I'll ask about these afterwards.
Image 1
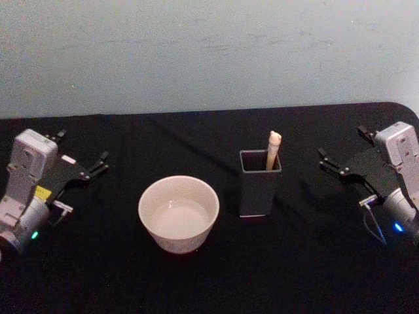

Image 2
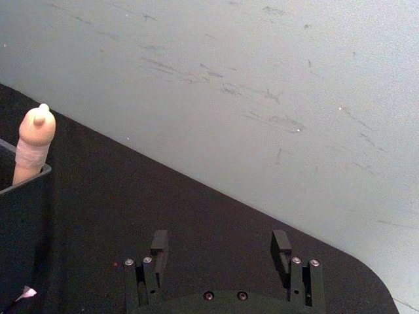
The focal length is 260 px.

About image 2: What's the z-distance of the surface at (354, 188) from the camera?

39 centimeters

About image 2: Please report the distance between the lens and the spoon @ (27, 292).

21 centimeters

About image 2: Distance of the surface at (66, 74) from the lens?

47 centimeters

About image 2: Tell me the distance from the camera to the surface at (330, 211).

42 centimeters

